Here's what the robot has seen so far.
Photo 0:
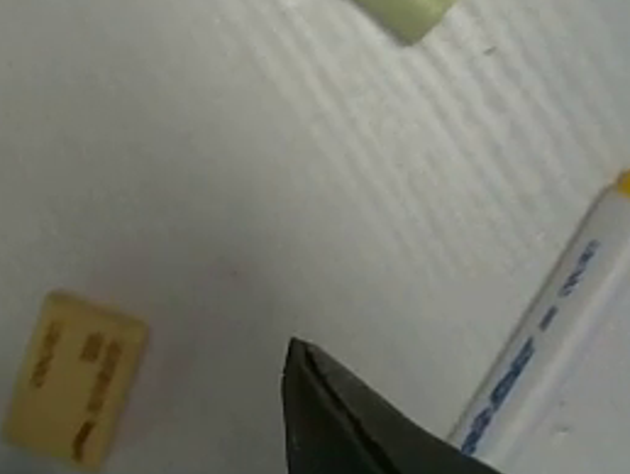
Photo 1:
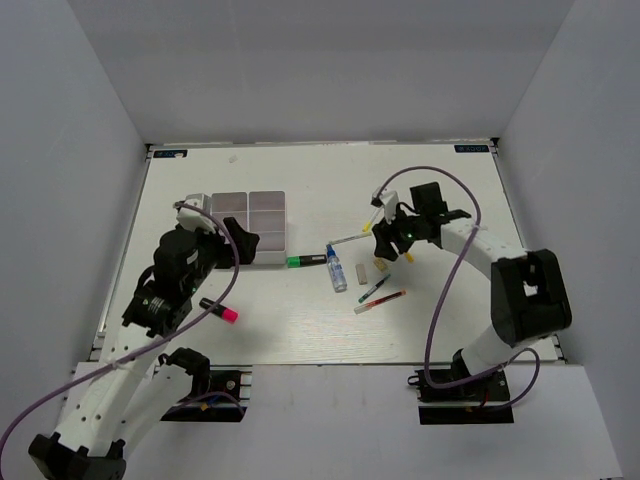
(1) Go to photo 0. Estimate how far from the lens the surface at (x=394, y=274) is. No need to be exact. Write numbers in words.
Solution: Twenty centimetres
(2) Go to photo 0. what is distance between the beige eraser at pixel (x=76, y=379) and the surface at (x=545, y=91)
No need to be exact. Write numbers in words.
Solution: Eleven centimetres
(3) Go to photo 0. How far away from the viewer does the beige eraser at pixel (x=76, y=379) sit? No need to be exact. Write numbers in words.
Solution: Nineteen centimetres
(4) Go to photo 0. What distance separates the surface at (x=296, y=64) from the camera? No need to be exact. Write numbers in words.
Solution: Twenty centimetres
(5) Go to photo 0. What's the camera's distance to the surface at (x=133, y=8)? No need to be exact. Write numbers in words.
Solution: Nineteen centimetres
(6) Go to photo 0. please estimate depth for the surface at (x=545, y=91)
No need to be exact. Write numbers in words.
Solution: Twenty centimetres
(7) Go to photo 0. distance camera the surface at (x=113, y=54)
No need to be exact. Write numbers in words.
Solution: Nineteen centimetres
